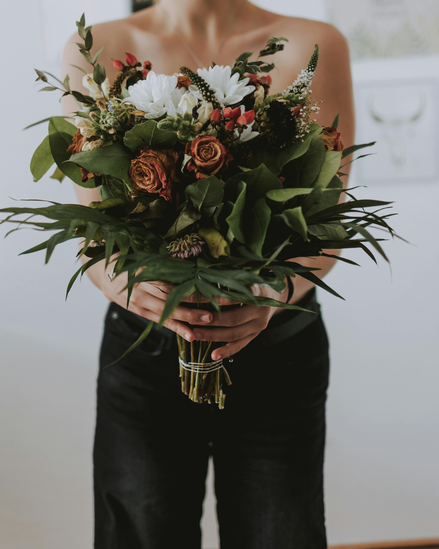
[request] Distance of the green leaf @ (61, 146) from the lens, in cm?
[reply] 82.9
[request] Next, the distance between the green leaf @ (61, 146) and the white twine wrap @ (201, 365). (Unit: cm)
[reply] 40.1
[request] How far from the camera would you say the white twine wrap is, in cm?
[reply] 86.0
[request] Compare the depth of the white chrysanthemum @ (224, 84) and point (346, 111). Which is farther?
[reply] point (346, 111)
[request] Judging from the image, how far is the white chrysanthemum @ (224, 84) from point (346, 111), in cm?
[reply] 47.4
